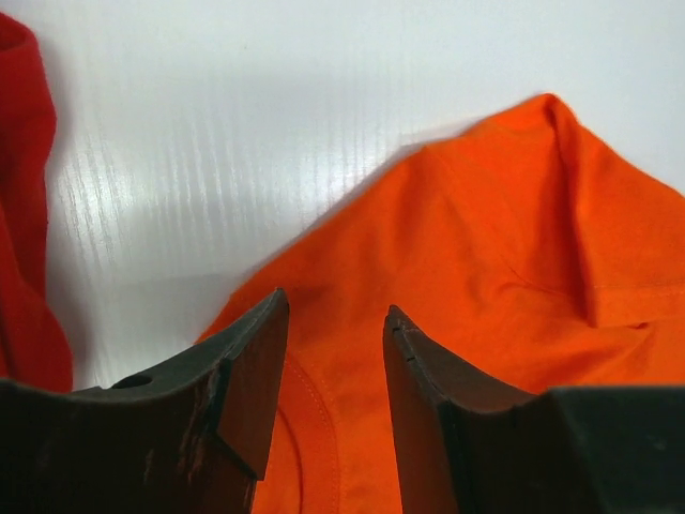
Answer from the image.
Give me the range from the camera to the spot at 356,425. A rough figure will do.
About 18 cm.
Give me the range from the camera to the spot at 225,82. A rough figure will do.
About 15 cm.
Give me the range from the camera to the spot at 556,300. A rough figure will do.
About 21 cm.
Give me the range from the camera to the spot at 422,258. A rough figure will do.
About 18 cm.
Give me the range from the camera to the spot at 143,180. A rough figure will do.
About 14 cm.
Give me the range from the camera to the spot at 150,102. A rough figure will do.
About 14 cm.
